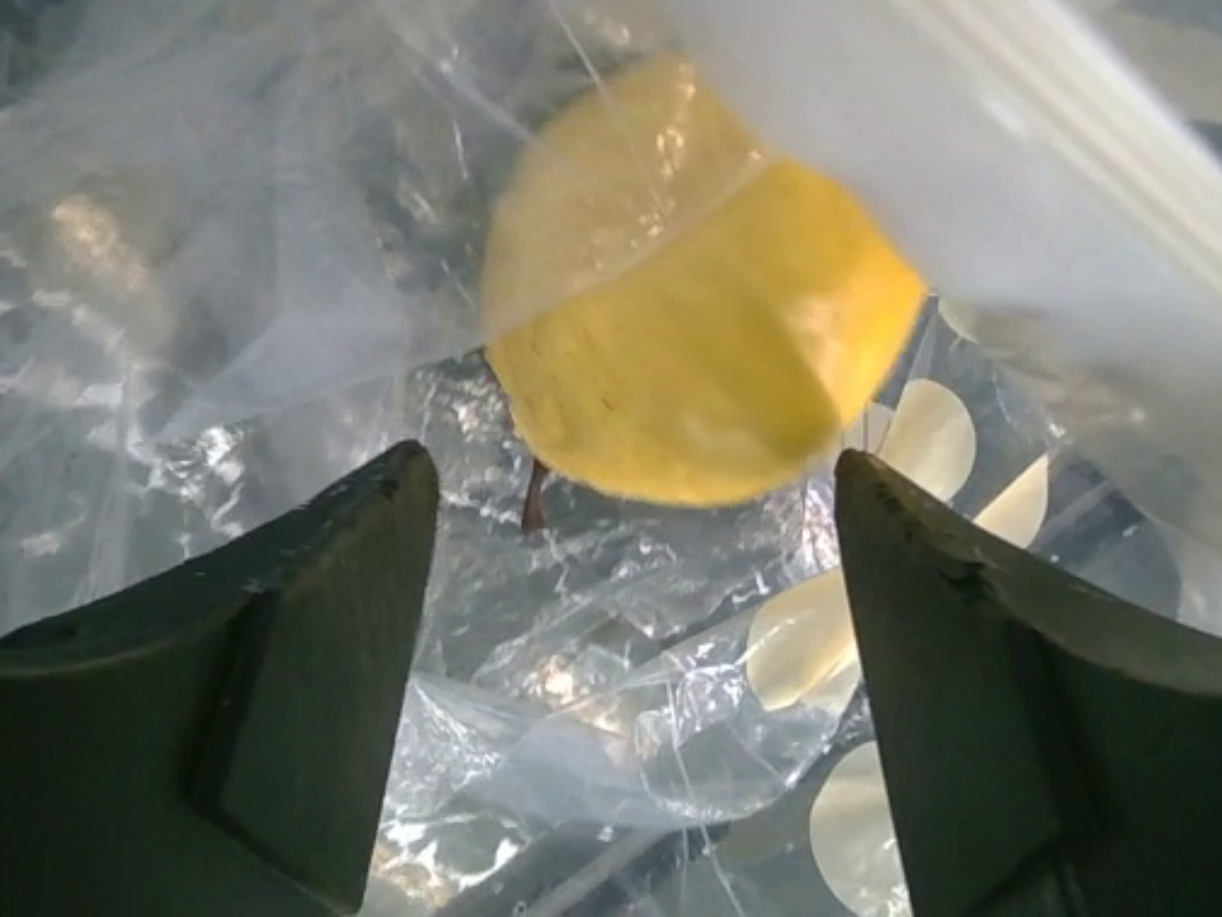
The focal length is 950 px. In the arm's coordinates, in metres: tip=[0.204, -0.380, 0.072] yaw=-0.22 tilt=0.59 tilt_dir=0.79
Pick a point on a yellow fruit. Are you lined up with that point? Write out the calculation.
Yellow fruit: pixel (731, 321)
Going straight down, the gripper lands at: (624, 445)
Gap right in the image ≈ 0.017 m
Gap up in the image ≈ 0.021 m
Image right, in the arm's axes = (cos(yaw), sin(yaw)) = (cos(-0.22), sin(-0.22)) = (0.976, -0.218)
Image up, in the arm's axes = (-sin(yaw), cos(yaw)) = (0.218, 0.976)
Move = gap right · image right + gap up · image up = 0.017 · (0.976, -0.218) + 0.021 · (0.218, 0.976) = (0.021, 0.017) m
Target = tip + move = (0.204, -0.380) + (0.021, 0.017) = (0.225, -0.363) m
Length of the move = √(0.021² + 0.017²) = 0.027 m
Lined up (within 0.02 m)? 0.027 ≥ 0.02, so no
